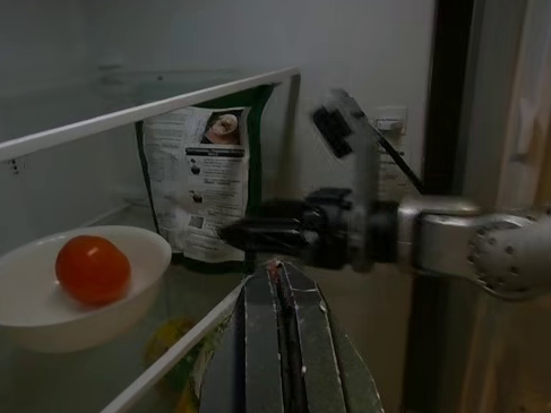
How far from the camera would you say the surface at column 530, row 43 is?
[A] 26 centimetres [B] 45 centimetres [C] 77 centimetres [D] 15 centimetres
[A]

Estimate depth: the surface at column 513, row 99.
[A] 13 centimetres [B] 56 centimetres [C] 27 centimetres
[C]

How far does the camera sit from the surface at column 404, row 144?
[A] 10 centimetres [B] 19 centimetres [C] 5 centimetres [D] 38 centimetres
[D]

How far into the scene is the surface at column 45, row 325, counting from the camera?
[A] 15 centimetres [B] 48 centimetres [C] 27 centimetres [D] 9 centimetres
[C]

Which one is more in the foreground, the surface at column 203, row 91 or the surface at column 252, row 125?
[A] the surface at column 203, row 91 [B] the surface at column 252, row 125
[A]

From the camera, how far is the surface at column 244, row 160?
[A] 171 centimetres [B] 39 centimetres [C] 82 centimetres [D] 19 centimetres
[B]

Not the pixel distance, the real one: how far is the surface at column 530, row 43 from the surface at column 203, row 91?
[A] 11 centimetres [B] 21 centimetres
[B]

